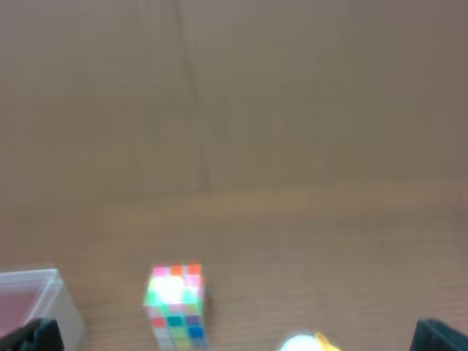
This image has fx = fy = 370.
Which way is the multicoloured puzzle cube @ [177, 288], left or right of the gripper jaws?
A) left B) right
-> A) left
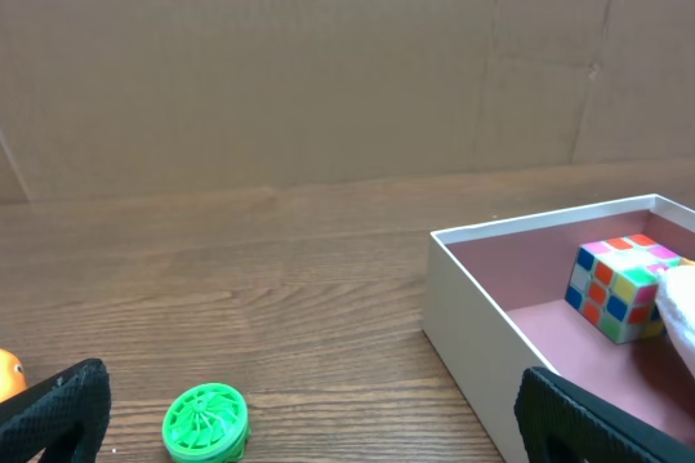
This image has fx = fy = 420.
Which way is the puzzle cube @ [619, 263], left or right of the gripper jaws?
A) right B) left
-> A) right
